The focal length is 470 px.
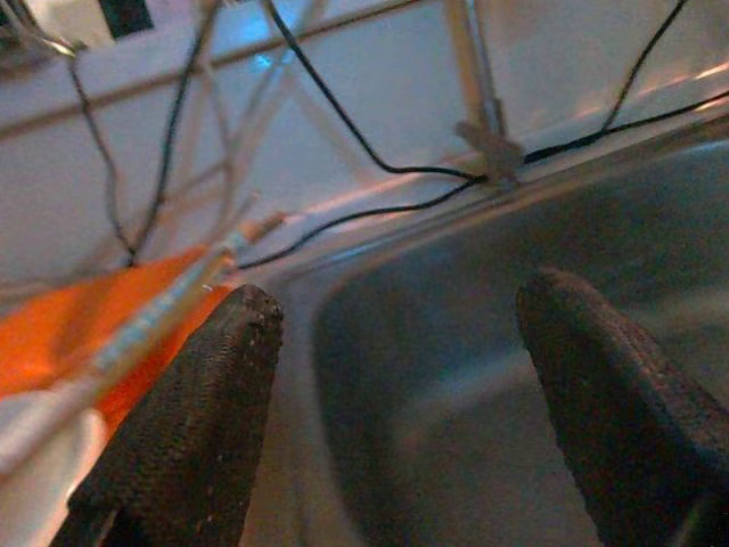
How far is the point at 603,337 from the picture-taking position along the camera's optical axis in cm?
7.2

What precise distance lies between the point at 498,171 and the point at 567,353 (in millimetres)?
393

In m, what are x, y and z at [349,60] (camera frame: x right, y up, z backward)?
(-0.015, 0.199, -0.431)

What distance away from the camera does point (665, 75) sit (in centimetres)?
47.8

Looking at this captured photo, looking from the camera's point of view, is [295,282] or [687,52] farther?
[687,52]

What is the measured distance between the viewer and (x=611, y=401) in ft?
0.226

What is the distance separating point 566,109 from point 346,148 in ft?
0.759

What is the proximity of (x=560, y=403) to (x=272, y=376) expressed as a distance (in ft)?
0.182

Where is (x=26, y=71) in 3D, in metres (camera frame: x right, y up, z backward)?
(-0.276, 0.166, -0.377)

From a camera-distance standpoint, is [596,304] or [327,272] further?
[327,272]

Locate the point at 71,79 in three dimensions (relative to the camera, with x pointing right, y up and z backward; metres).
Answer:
(-0.248, 0.164, -0.388)

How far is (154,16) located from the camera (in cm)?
43.9

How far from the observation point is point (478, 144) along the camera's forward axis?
1.422 ft

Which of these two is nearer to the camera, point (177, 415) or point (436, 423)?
point (177, 415)

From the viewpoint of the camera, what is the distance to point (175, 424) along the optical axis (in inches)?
2.45

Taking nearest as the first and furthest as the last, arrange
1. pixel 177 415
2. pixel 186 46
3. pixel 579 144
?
1. pixel 177 415
2. pixel 186 46
3. pixel 579 144

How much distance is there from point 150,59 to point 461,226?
303 millimetres

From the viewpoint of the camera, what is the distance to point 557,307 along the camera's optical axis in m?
0.085

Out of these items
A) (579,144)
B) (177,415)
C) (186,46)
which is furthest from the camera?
(579,144)

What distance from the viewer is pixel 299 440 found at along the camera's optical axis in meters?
0.216

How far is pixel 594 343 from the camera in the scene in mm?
73

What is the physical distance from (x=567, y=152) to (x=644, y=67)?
0.437 ft

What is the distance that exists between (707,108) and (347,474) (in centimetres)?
48.7
